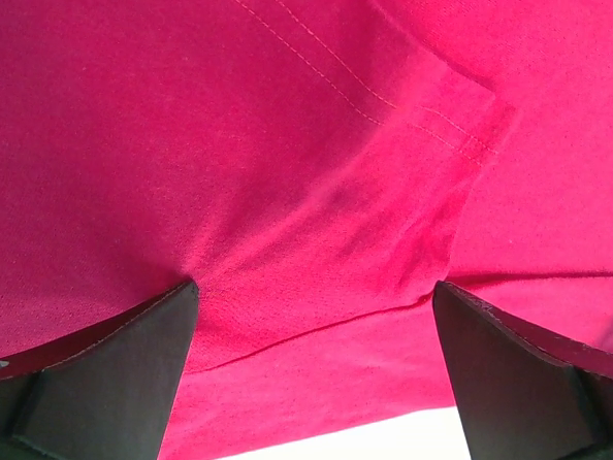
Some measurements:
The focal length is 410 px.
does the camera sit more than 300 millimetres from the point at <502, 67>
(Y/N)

N.

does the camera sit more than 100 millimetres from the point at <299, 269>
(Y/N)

Y.

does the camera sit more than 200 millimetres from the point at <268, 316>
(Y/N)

N.

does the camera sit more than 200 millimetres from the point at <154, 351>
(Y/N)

N.

